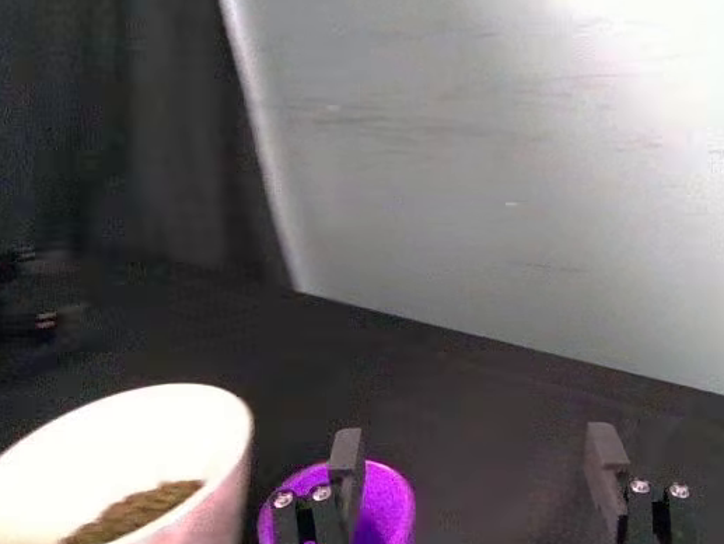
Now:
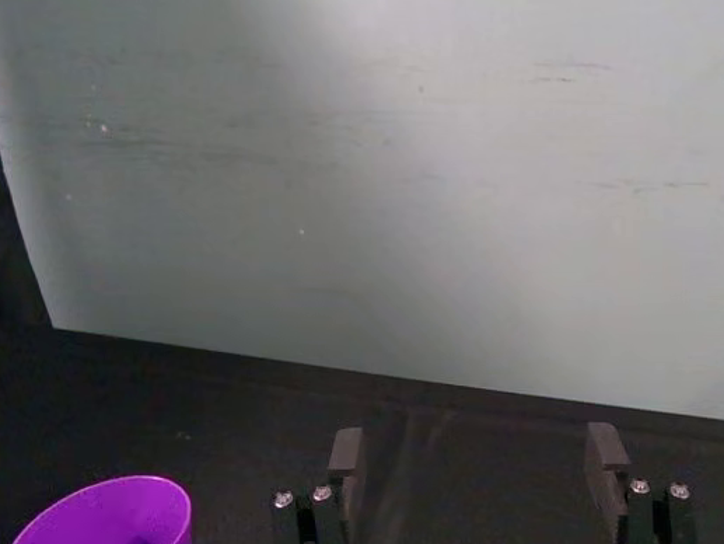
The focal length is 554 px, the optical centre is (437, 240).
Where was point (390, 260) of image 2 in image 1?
[603, 234]
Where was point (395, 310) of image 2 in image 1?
[607, 287]
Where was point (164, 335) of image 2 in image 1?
[385, 297]
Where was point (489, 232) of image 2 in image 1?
[721, 205]
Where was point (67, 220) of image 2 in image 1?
[307, 192]
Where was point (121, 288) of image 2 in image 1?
[349, 252]
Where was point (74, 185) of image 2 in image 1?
[312, 161]
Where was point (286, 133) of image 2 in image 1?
[496, 104]
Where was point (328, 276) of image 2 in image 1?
[537, 249]
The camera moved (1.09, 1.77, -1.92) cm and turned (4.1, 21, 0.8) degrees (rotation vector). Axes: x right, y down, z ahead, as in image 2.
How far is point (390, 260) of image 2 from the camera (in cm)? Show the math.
In image 1: (603, 234)
Lens distortion: small
Corrected for the turn = (603, 234) rotated by (-4.1, -21, -0.8) degrees = (395, 273)
Parallax in y = 273 - 260 = 13 px
Pixels from centre = 273 - 240 = 33 px
Depth = (focal length · move down - pixels from centre · move ahead) / parallax = (554 · 1.77 - 33 · (-1.92)) / 13 = (980.58 - (-63.36)) / 13 = 1043.94 / 13 = 80.3 cm
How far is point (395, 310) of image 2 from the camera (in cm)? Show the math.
In image 1: (607, 287)
Lens distortion: small
Corrected for the turn = (607, 287) rotated by (-4.1, -21, -0.8) degrees = (400, 324)
Parallax in y = 324 - 310 = 14 px
Pixels from centre = 324 - 240 = 84 px
Depth = (focal length · move down - pixels from centre · move ahead) / parallax = (554 · 1.77 - 84 · (-1.92)) / 14 = (980.58 - (-161.28)) / 14 = 1141.86 / 14 = 81.6 cm
